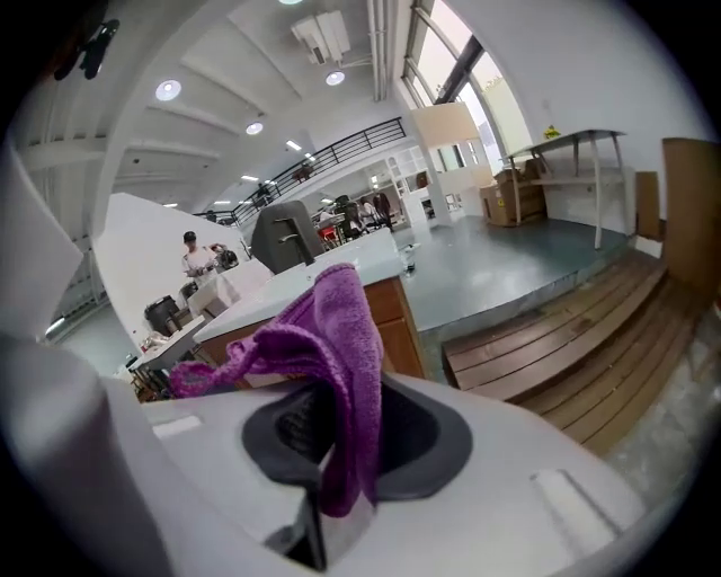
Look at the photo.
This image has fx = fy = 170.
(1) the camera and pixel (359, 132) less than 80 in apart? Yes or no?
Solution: no
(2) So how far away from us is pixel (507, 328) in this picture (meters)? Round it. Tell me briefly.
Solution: From where the picture was taken, pixel (507, 328) is about 0.67 m away.
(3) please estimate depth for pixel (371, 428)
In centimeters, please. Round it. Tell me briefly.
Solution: Seen from the camera, pixel (371, 428) lies at a depth of 8 cm.
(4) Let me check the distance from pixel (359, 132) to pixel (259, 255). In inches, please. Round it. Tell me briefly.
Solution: Between pixel (359, 132) and pixel (259, 255), the distance is 271 in.
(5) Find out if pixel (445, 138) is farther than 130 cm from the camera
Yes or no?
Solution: yes
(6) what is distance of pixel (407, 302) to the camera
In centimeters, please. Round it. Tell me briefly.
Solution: The distance between the lens and pixel (407, 302) is 28 cm.
